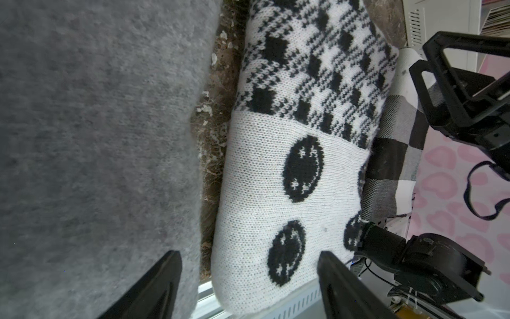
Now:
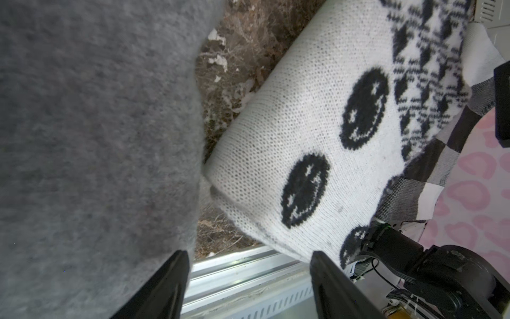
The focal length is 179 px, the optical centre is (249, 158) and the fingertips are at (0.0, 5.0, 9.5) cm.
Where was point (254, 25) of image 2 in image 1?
[230, 78]
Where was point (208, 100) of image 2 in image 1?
[199, 140]
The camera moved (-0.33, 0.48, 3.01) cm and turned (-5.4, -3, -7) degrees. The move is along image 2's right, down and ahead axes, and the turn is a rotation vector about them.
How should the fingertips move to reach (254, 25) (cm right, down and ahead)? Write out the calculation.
Same point in image 1: (230, 78)
Lens distortion: small
With the camera's turn undone = (230, 78) rotated by (5.4, 3, 7) degrees = (250, 56)
Shift in y = 56 - 25 = 31 px
Pixels from centre = 56 - 158 = -102 px
Depth = (focal length * move down - pixels from centre * move ahead) / shift = (179 * 0.48 - (-102) * 3.01) / 31 = (85.92 - (-307.02)) / 31 = 392.94 / 31 = 12.7 cm
Right of the camera ≈ 0.3 cm
Down from the camera ≈ -8.9 cm
From the fingertips = (right, down, depth) - fingertips = (0.3, -8.9, 12.7) - (0.0, 5.0, 9.5) = (0.3, -13.9, 3.2) cm
Would the fingertips close on that exact spot? no
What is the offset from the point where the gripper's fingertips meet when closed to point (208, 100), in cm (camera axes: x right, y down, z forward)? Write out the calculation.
Same point in image 1: (199, 140)
Lens distortion: small, but non-square pixels can throw off triangulation
Estimated depth ≈ 13.5 cm
Right of the camera ≈ -3.1 cm
Down from the camera ≈ -4.1 cm
From the fingertips = (right, down, depth) - fingertips = (-3.1, -4.1, 13.5) - (0.0, 5.0, 9.5) = (-3.1, -9.1, 4.0) cm
Would the fingertips close on that exact spot? no
